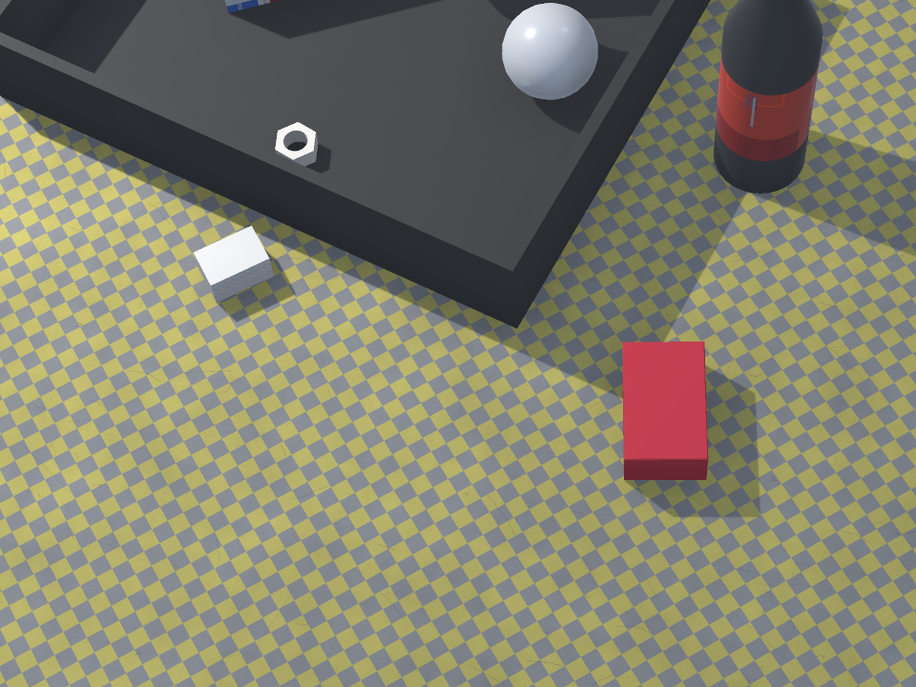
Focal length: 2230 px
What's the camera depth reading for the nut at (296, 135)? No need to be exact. roughly 5 ft
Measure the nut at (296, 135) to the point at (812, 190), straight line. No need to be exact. roughly 1 ft
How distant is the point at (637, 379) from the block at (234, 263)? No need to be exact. roughly 1 ft
